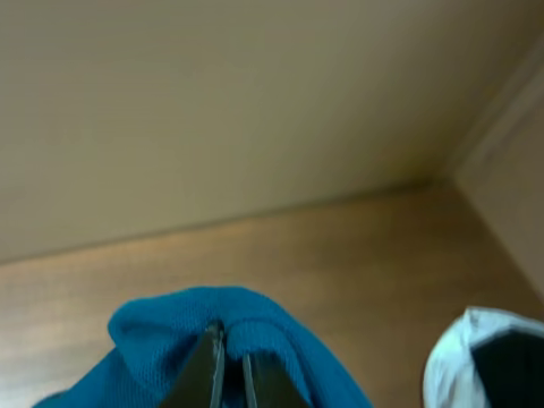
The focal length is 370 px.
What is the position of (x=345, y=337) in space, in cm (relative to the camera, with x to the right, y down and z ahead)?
(11.2, 20.7, 58.1)

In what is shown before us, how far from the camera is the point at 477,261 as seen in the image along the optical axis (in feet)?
2.205

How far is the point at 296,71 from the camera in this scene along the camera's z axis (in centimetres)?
46.6

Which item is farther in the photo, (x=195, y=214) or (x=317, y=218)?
(x=317, y=218)

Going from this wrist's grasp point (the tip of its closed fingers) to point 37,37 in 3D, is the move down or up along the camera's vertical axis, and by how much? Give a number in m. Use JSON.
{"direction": "up", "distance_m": 0.202}

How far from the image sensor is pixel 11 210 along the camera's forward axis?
21.14 inches

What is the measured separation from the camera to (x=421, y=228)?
0.713m

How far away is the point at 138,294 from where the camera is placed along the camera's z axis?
0.613 m

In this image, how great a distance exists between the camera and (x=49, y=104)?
0.409 meters

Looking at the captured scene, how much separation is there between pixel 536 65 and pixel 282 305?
517 millimetres

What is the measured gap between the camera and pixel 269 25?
405mm

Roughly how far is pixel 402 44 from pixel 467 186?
1.276 ft

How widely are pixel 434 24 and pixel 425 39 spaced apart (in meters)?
0.020

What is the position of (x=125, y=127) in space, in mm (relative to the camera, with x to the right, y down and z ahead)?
(-193, -101, 467)

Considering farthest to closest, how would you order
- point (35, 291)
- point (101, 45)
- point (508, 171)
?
point (508, 171) > point (35, 291) > point (101, 45)

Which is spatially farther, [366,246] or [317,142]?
[366,246]

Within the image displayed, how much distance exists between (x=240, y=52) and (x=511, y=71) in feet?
1.377

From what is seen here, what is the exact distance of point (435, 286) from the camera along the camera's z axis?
640 millimetres

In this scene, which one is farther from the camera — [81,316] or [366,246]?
[366,246]

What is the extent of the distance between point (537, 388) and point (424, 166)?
15.19 inches

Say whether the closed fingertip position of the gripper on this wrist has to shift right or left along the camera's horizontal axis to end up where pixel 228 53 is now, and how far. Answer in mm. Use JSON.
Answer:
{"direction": "left", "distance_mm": 42}

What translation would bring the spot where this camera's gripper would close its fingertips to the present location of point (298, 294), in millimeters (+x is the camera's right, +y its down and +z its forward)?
(52, 117, 529)

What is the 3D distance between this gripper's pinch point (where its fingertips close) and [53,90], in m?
0.420

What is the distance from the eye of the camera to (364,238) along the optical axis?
69.7 cm

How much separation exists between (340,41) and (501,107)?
1.115ft

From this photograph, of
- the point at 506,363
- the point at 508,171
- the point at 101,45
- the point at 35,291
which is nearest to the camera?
the point at 101,45

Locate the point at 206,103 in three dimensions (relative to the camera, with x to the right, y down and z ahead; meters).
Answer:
(-0.085, -0.130, 0.471)
